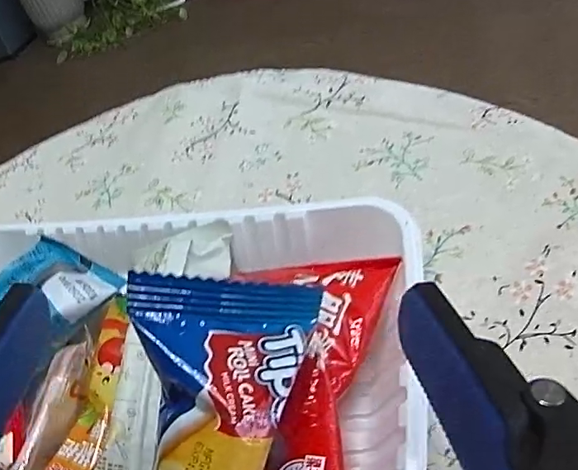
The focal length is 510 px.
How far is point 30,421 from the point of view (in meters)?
0.188

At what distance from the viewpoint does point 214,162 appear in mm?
323

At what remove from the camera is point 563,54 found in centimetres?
107.5

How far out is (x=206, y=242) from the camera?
0.250 meters

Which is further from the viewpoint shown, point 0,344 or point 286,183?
point 286,183

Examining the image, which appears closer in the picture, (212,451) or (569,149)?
(212,451)

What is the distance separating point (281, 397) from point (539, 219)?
0.163 m

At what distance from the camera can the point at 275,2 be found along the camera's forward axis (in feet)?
5.417

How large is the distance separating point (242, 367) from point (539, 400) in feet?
0.278

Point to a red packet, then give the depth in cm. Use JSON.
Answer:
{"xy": [327, 405], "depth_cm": 16.6}

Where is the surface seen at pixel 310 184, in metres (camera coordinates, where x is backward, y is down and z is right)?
(-0.290, -0.029, 0.013)

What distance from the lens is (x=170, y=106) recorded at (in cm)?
37.6

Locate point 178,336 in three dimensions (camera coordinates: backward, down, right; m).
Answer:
(-0.139, 0.029, -0.030)

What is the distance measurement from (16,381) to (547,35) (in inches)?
54.66

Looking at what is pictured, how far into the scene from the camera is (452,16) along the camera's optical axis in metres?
1.305

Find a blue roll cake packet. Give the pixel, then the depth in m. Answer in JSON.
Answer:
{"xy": [211, 446], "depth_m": 0.133}

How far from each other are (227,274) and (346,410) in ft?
0.283

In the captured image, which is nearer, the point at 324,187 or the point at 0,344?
the point at 0,344

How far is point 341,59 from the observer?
1.299 metres

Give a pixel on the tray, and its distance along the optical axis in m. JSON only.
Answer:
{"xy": [386, 225], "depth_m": 0.223}
